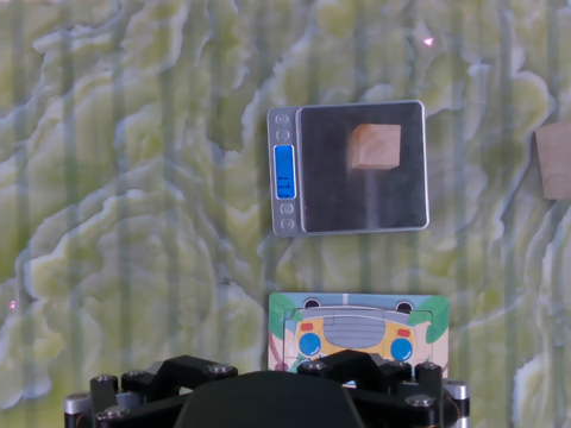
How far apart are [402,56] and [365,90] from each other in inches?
1.64

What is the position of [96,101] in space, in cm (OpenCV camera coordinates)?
(-15.5, -9.2, 44.0)

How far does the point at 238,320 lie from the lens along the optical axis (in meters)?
0.45

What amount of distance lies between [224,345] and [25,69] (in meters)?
0.28

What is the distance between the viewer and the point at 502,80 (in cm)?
45.4

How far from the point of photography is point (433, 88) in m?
0.45

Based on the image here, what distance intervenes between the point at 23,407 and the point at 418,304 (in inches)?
13.30

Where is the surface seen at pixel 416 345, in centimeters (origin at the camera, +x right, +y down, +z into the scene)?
(10.9, 10.9, 44.6)

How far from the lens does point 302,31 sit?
447 mm

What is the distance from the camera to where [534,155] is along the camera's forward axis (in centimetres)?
45.6

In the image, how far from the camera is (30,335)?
17.27 inches

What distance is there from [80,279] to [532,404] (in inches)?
15.43

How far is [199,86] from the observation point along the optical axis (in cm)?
44.4

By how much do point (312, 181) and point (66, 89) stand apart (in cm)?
21.5

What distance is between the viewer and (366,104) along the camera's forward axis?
436mm

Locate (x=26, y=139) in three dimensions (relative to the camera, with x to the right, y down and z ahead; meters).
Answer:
(-0.212, -0.061, 0.438)

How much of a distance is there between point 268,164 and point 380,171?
9.2 cm

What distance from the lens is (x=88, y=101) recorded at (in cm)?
44.0
